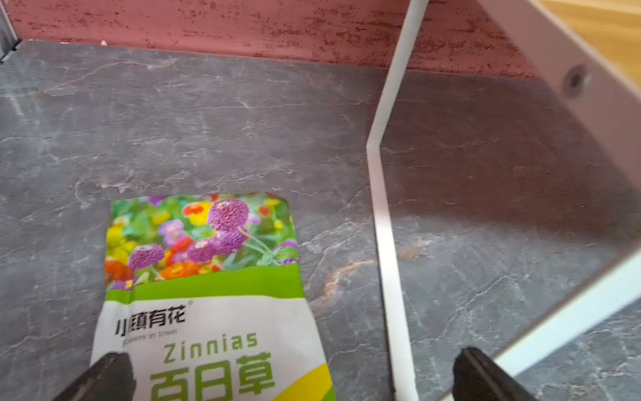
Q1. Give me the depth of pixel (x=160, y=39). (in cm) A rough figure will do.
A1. 39

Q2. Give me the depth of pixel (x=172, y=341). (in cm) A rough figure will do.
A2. 17

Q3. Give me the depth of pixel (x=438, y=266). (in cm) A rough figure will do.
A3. 24

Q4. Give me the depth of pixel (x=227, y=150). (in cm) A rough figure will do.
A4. 28

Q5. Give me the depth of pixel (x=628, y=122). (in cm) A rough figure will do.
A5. 7

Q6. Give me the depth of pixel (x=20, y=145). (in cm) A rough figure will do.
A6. 24

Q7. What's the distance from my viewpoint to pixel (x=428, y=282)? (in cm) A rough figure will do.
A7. 23

